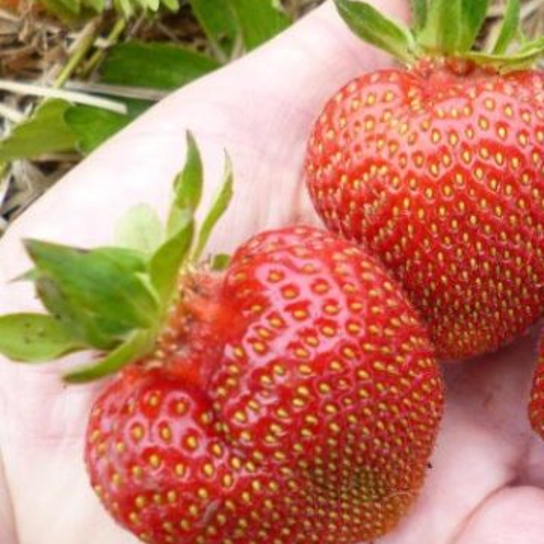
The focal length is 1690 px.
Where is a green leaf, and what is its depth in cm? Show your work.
Position in the image: (94, 289)
Opposite edges: (26, 248), (156, 319)
Apparent span = √((156 - 26)² + (319 - 248)²) = 148 px
Real span ≈ 1.9 cm
Depth = focal length · real span / apparent span = 1690 · 1.9 / 148 = 21.7 cm
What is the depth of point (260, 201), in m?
0.298
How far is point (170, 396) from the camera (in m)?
0.234
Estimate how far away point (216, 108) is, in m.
0.299
